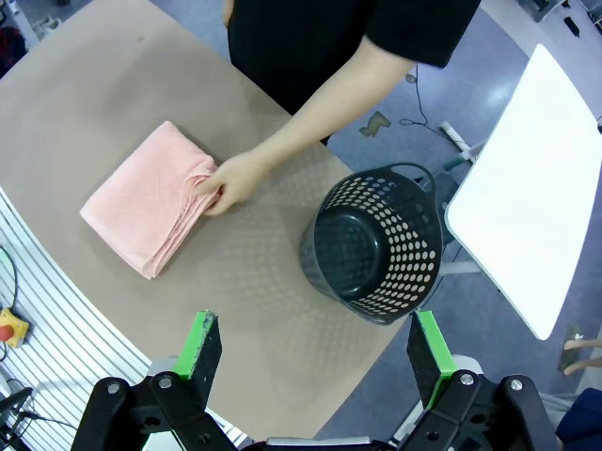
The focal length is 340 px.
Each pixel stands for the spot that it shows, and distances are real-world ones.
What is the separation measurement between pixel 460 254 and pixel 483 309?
395mm

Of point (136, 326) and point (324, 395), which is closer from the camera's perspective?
point (136, 326)

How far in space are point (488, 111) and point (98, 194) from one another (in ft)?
8.147

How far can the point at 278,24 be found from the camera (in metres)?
0.563

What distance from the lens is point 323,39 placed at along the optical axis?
54.9cm

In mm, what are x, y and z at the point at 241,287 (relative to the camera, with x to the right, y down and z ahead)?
(-124, 111, 676)

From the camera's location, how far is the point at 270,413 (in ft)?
2.133

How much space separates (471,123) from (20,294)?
2.536 metres

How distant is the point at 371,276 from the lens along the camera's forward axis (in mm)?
731

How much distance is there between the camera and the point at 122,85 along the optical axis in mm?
668

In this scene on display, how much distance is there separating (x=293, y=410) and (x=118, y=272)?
465mm

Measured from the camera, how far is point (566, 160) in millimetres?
1033

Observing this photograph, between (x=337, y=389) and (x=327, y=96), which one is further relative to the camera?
(x=337, y=389)

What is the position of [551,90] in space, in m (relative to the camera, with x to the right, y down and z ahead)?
(1.062, -0.604, 1.083)

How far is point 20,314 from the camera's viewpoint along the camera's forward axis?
657mm

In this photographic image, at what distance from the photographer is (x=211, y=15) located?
1686mm

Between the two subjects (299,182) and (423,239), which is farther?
(299,182)
